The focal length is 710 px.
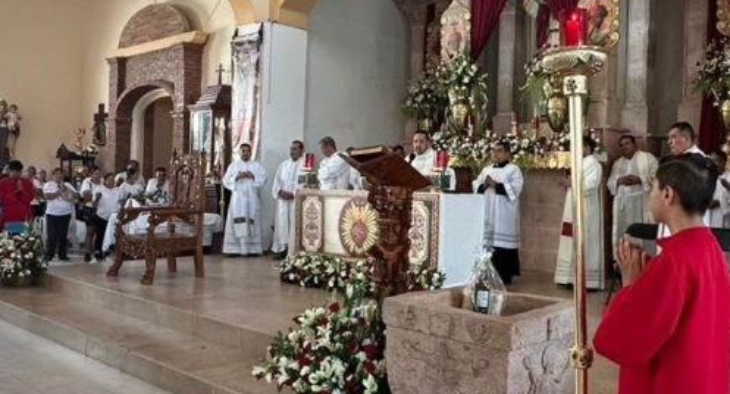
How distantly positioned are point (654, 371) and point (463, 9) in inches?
326

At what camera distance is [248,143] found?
1057 cm

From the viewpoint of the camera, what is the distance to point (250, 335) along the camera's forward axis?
5529mm

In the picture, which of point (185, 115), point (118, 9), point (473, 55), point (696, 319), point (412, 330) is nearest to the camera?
point (696, 319)

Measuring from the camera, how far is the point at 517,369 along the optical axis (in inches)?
128

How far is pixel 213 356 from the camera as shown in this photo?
5.49m

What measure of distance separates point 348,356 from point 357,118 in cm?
836

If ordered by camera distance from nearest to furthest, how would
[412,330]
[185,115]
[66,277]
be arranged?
[412,330]
[66,277]
[185,115]

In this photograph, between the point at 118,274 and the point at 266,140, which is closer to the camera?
the point at 118,274

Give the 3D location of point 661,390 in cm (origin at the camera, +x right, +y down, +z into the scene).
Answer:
(97, 63, 231)

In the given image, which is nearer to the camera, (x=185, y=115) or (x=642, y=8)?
(x=642, y=8)

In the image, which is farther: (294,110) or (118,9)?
(118,9)

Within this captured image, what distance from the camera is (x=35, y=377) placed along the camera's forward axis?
18.2 feet

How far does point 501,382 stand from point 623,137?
5.58 m

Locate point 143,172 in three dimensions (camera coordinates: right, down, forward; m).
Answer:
(-4.60, -0.56, 15.33)

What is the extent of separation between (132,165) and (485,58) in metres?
5.86

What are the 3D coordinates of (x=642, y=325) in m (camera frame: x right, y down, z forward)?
(0.90, 0.41, 2.27)

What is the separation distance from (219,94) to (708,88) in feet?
23.8

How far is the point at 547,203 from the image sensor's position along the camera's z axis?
877 cm

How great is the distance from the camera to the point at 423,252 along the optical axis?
6597 millimetres

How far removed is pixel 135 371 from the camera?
555 cm

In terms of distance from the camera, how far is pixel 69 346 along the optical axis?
20.9 ft

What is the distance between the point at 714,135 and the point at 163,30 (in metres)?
9.64
